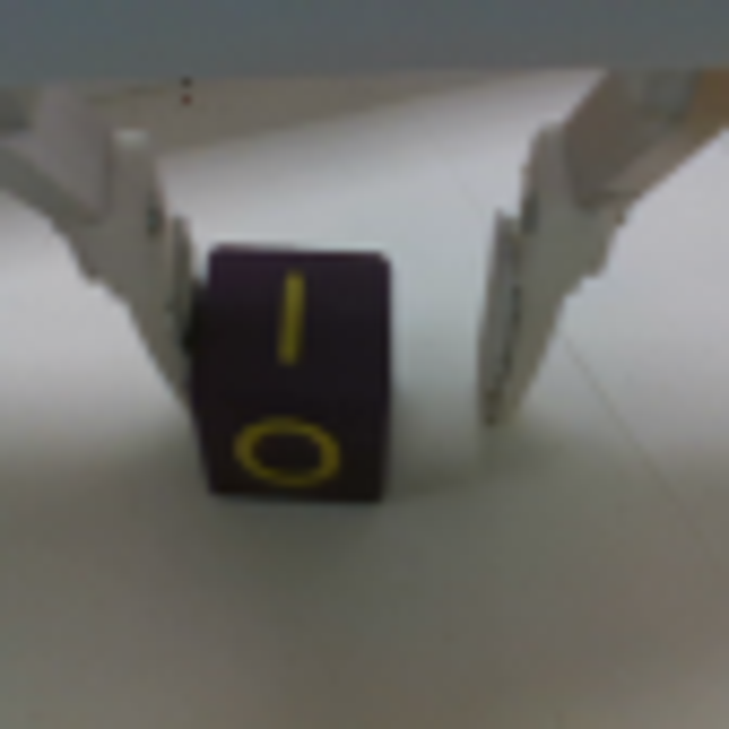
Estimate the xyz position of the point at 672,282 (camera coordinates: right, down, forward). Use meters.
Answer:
(0.068, -0.019, 0.209)

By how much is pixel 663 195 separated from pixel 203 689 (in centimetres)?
15.7

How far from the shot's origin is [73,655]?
155 mm

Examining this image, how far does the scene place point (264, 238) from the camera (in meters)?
0.214

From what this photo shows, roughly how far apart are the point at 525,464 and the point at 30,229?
0.410ft

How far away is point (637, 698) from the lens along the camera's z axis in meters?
0.153

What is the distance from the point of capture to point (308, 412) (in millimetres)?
143

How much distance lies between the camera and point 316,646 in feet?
0.515

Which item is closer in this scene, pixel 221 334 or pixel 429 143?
pixel 221 334

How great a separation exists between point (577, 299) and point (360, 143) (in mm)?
71

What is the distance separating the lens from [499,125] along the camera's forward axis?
241 mm

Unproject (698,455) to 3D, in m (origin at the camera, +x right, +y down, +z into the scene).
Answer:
(0.064, 0.018, 0.181)

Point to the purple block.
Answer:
(299,377)

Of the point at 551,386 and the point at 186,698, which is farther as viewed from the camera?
the point at 551,386

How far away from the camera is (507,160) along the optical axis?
0.232m

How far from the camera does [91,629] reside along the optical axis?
15.8 cm

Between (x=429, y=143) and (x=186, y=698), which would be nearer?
(x=186, y=698)

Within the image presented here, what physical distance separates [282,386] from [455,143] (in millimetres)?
118
